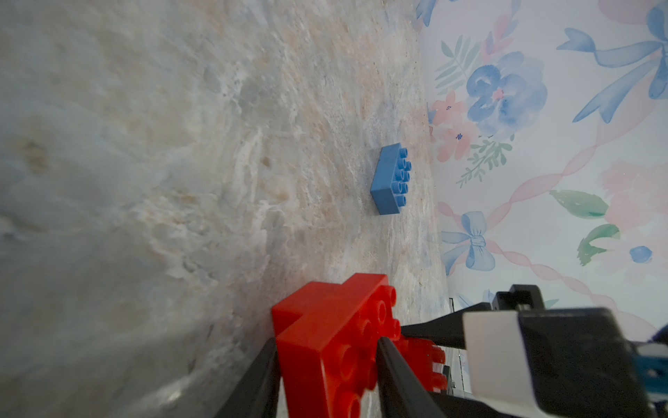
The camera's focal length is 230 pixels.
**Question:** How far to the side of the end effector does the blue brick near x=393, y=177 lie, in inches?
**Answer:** It's 2.3 inches to the right.

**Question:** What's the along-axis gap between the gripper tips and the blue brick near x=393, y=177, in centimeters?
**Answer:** 13.8 centimeters.

